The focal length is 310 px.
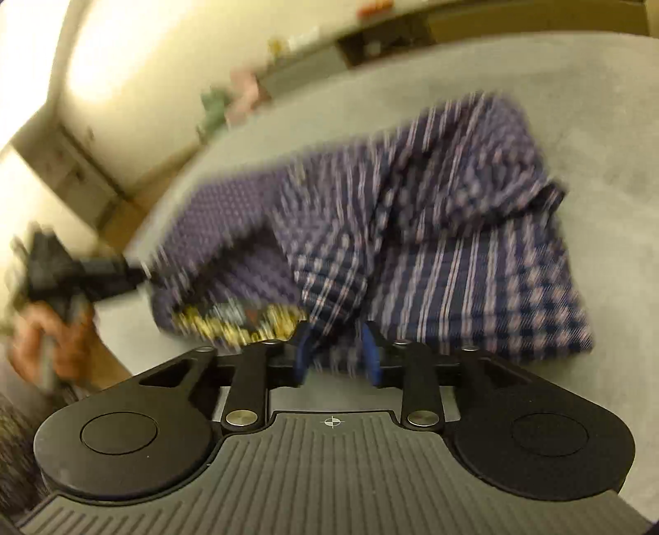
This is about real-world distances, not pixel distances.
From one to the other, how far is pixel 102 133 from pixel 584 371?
4.833 meters

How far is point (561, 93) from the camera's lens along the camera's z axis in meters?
0.274

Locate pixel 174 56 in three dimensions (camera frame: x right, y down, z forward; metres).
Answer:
(-1.366, -1.757, 1.884)

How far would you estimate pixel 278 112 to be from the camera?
0.736 meters

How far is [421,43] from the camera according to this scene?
1.245 metres

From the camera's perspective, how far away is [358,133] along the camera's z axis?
440 millimetres

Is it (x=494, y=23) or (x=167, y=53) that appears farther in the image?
(x=167, y=53)

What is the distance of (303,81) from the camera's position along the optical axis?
5.069 ft

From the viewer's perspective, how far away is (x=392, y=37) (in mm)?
1328

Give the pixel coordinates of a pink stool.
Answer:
[243, 91]

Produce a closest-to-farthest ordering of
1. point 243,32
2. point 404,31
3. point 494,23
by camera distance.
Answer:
point 494,23, point 404,31, point 243,32

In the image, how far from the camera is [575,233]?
18.6 cm

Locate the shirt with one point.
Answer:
[433, 231]

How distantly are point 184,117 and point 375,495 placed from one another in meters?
3.213

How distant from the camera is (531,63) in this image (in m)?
0.340

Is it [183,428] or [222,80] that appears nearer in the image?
[183,428]

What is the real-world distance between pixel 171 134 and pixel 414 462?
353.6 cm

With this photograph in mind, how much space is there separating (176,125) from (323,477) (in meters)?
3.382

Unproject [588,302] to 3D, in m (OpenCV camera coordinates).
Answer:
(0.169, 0.025, 0.156)
